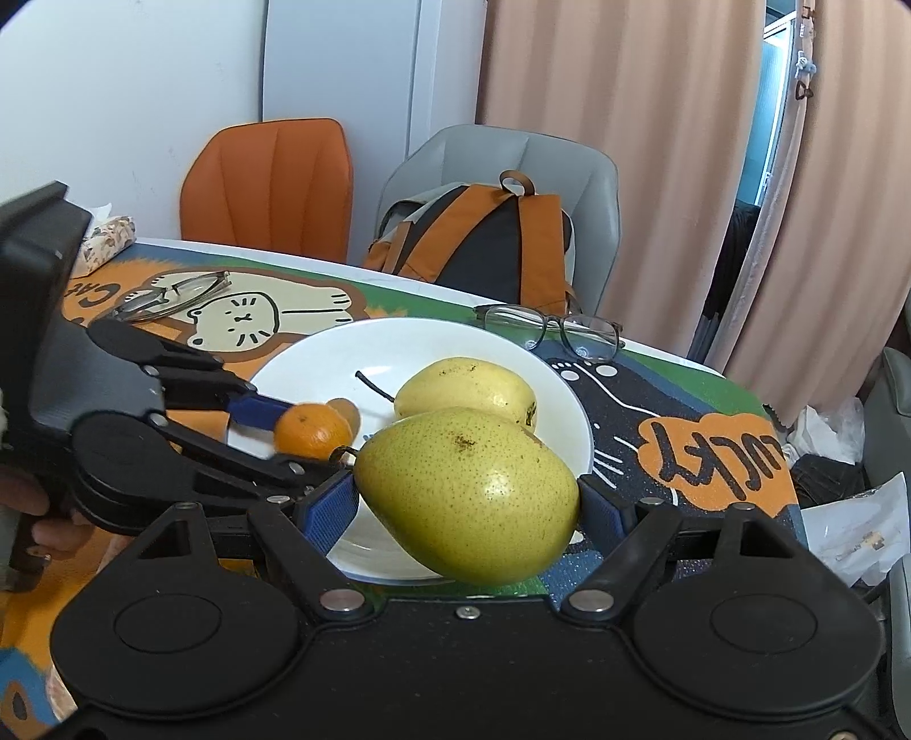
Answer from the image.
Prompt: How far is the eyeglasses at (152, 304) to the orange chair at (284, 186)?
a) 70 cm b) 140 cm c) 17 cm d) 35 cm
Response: a

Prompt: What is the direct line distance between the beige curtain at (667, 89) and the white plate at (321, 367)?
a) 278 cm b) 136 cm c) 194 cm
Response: b

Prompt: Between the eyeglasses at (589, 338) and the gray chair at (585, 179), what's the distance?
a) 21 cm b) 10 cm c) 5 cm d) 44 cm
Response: d

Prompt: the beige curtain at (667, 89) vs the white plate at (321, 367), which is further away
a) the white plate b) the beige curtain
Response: b

